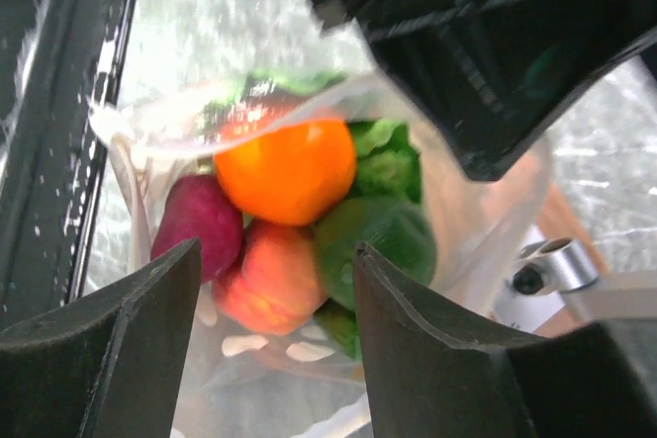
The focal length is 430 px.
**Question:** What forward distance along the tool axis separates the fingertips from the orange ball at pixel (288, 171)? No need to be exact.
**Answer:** ~7 centimeters.

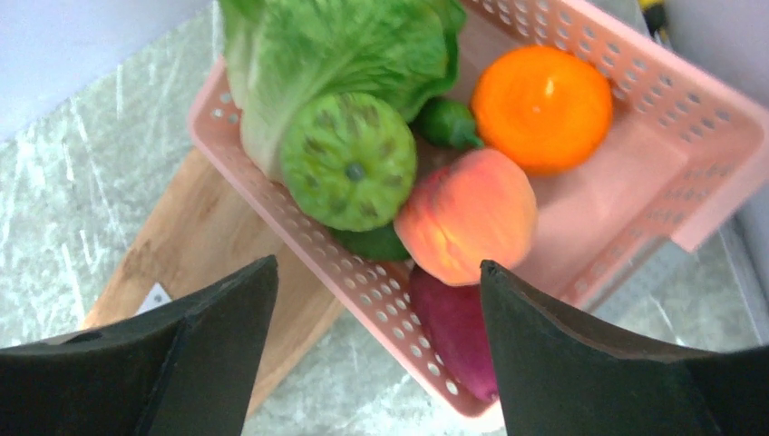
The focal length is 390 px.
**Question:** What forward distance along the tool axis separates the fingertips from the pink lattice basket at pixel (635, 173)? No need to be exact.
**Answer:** ~10 centimeters.

